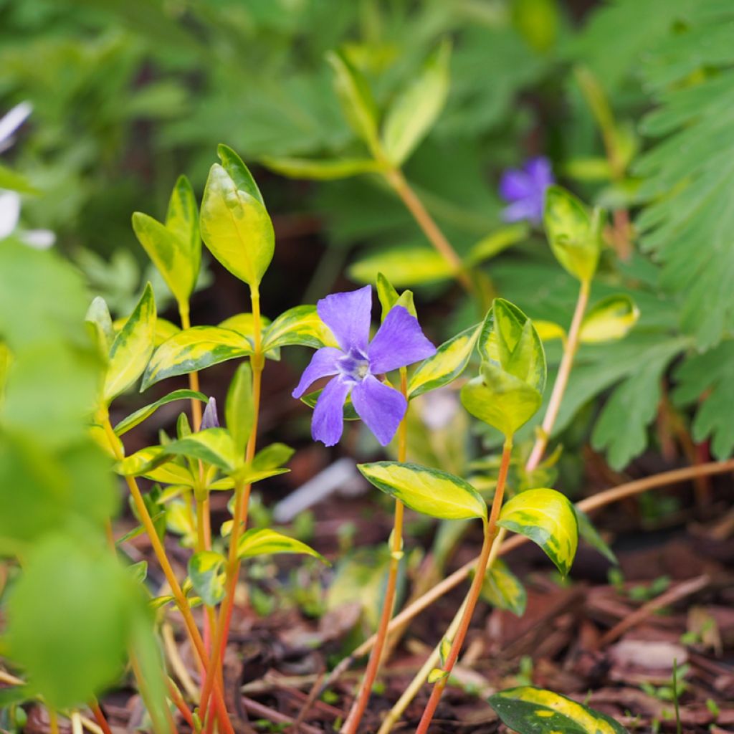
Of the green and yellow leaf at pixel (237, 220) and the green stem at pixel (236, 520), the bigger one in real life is the green stem.
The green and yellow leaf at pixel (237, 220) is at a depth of 222 millimetres.
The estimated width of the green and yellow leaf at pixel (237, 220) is 11 millimetres.
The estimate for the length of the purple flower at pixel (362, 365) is 28 millimetres.
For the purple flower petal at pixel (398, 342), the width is 9 millimetres.
